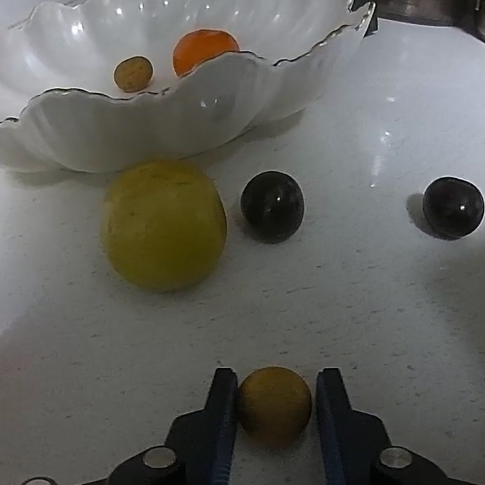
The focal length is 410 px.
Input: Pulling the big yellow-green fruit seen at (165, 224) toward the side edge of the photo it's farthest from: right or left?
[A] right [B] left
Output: A
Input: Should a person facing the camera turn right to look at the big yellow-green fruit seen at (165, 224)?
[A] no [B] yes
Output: B
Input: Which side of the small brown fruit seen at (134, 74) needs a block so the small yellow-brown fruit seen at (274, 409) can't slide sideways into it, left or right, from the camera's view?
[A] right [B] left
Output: A
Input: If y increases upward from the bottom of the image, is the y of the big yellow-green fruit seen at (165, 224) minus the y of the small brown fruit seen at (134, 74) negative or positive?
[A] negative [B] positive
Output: A
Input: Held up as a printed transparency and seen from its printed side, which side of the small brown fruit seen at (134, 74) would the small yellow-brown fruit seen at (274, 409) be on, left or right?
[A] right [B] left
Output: A
